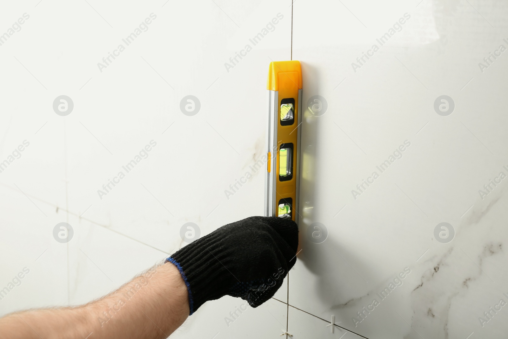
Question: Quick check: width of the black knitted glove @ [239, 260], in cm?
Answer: 9.1 centimetres

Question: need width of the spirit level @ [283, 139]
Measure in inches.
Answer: 1.4 inches

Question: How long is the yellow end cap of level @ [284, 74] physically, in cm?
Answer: 4.0 centimetres

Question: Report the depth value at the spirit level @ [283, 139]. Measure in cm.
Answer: 68.0 centimetres

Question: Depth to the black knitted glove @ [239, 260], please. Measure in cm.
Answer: 63.4 centimetres

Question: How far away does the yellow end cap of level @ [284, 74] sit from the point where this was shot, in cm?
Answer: 66.0 centimetres

